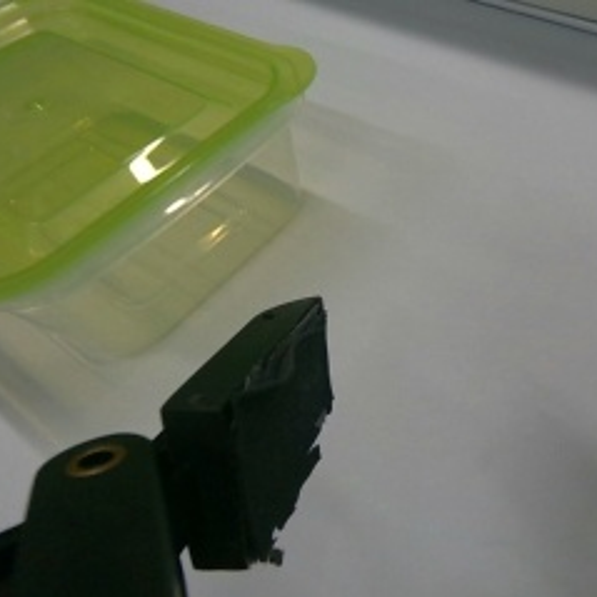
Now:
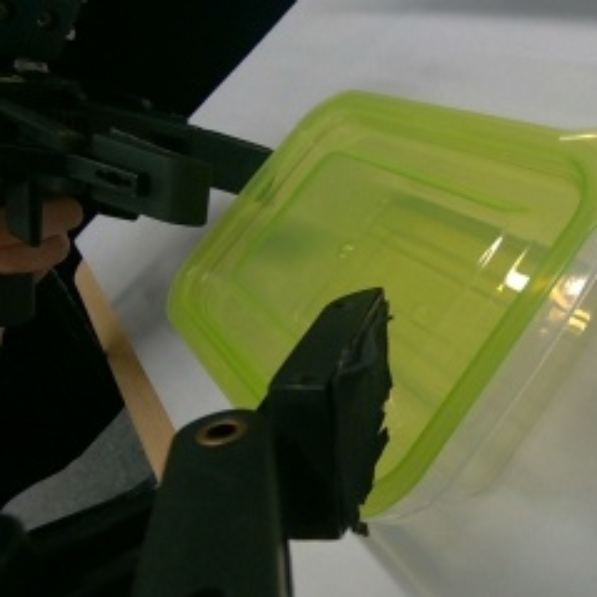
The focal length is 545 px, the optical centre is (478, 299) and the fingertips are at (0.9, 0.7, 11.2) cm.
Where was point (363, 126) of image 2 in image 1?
[90, 19]
